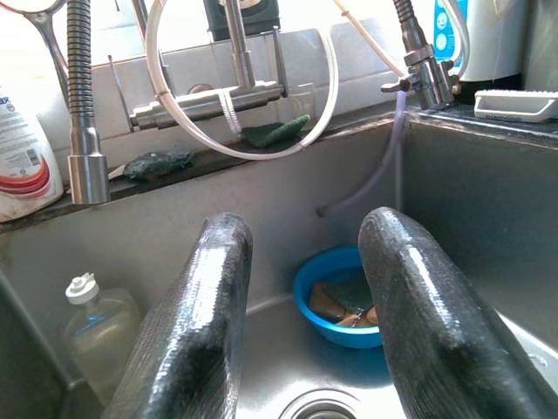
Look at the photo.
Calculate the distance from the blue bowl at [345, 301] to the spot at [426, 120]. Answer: roughly 24.7 centimeters
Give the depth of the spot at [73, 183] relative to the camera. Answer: 22.4 centimeters.
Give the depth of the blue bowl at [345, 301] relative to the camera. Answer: Roughly 44.1 centimeters.
